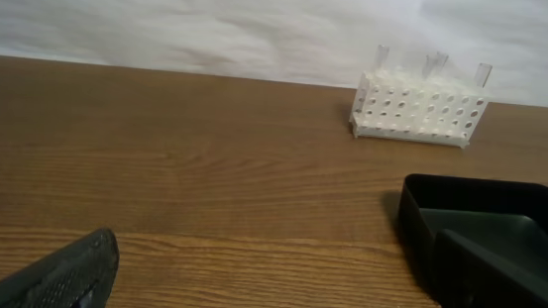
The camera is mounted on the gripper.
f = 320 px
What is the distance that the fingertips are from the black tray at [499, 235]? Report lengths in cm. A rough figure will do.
36 centimetres
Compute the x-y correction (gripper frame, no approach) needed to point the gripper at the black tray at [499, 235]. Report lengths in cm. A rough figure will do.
24 centimetres right and 18 centimetres down
